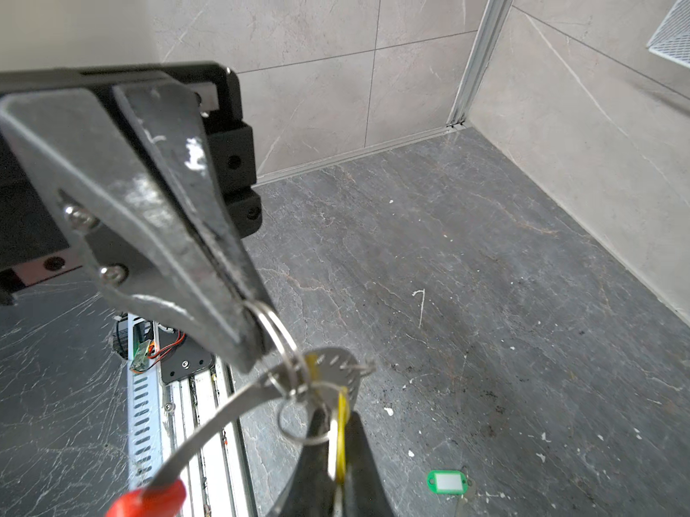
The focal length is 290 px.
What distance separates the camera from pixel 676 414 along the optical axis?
41.5cm

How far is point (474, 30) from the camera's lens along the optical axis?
0.68 metres

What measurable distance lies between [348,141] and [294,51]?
0.797 feet

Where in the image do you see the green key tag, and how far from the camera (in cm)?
(447, 483), 35.8 cm

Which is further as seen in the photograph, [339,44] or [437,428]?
[339,44]

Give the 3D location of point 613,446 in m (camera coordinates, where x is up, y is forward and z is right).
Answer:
(-0.232, 0.390, 0.353)

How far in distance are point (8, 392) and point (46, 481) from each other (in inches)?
5.53

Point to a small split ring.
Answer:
[274, 335]

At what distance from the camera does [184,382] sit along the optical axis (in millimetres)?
407

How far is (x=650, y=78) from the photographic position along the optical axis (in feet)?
1.54

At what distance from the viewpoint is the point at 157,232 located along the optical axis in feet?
0.21

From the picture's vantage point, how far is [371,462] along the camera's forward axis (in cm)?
6.9

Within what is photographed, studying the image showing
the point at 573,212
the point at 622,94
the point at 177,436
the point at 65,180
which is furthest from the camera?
the point at 573,212

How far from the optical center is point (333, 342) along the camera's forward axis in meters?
0.45

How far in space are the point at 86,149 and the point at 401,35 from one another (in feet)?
2.33

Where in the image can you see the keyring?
(212,420)

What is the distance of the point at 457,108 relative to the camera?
0.81 meters

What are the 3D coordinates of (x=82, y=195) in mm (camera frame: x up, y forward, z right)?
(14, 68, -63)

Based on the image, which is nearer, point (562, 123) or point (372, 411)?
point (372, 411)

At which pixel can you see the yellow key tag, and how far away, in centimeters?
(341, 441), 7.7 centimeters

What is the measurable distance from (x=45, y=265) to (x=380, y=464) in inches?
15.38
